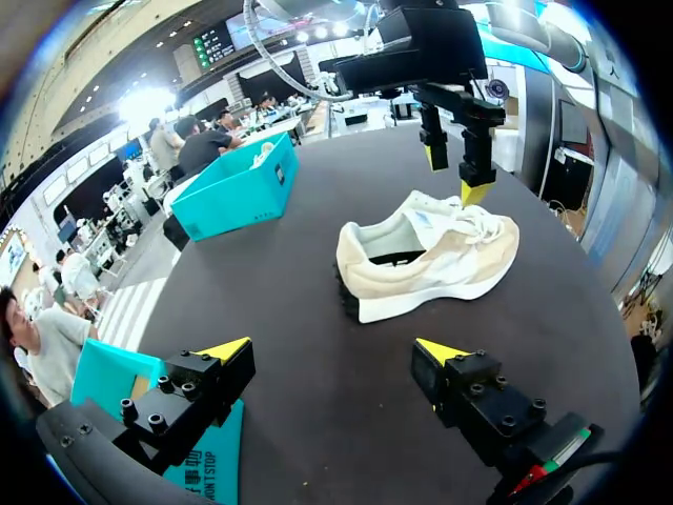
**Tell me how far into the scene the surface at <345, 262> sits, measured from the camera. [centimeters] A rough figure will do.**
Depth: 24cm.

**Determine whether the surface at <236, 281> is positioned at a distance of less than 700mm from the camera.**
Yes

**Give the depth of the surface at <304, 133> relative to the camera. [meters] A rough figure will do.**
About 2.31m.

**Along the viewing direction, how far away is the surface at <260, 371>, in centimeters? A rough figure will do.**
Depth: 26cm.

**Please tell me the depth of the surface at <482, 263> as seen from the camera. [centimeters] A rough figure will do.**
22cm, roughly.

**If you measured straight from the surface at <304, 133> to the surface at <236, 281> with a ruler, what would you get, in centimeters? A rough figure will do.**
approx 245cm

